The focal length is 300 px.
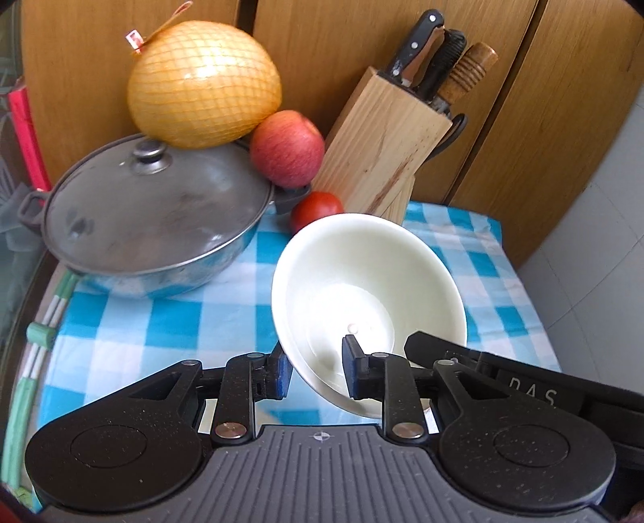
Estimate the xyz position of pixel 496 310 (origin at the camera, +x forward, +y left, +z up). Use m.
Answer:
(0.390, -0.260, -0.056)

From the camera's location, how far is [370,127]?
31.5 centimetres

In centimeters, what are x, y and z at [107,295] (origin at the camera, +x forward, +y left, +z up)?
(26.8, 23.3, -2.5)

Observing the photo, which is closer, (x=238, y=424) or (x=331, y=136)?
(x=238, y=424)

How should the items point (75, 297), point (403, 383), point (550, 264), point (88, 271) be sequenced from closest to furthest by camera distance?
point (403, 383)
point (88, 271)
point (75, 297)
point (550, 264)

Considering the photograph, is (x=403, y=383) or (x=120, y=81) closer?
(x=403, y=383)

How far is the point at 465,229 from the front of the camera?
507 mm

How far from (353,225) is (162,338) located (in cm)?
21.5

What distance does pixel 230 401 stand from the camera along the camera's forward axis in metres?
0.074

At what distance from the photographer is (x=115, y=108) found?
0.315 metres

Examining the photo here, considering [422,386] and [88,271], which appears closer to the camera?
[422,386]

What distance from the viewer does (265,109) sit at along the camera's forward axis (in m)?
0.275

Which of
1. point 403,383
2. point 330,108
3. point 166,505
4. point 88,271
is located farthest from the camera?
point 330,108

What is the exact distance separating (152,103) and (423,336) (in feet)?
0.928

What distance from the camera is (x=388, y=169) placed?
13.90 inches

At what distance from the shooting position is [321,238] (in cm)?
15.8

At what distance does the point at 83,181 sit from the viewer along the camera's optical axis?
0.792ft

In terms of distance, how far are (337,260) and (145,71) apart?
0.239 metres

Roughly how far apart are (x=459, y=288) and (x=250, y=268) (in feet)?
0.938

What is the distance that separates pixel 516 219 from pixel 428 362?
23.00 inches

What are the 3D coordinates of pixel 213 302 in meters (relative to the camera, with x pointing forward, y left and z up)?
(0.299, 0.112, -0.031)

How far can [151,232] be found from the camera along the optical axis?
22.5 centimetres

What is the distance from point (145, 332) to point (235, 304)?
0.325 feet
